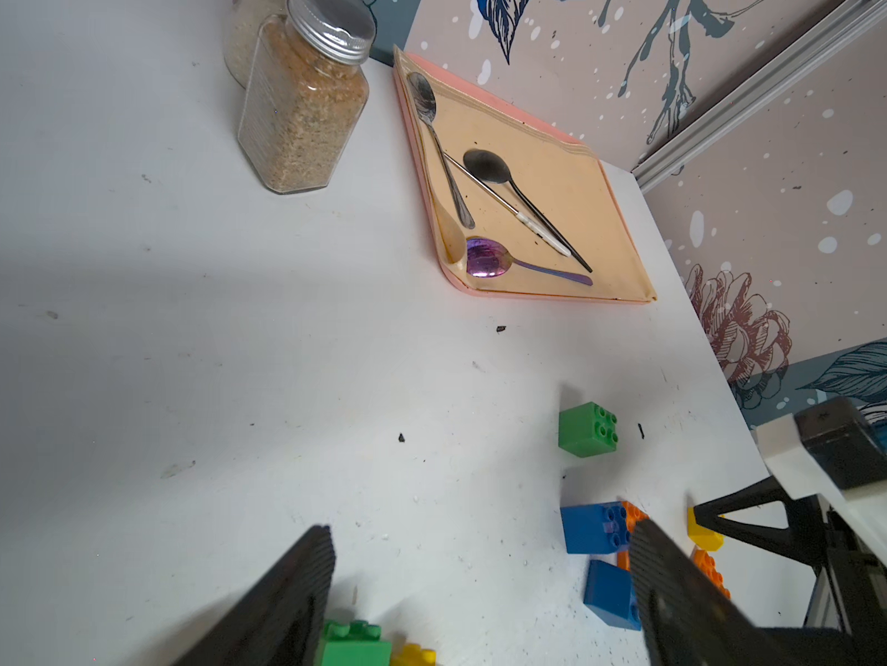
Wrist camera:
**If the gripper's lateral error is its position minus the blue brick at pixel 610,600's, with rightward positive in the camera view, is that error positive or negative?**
negative

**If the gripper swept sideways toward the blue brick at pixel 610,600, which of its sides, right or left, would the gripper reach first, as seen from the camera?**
left

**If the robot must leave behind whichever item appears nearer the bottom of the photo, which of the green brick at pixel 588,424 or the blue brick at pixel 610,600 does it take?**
the green brick

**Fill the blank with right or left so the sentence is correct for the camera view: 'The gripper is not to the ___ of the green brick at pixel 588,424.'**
right

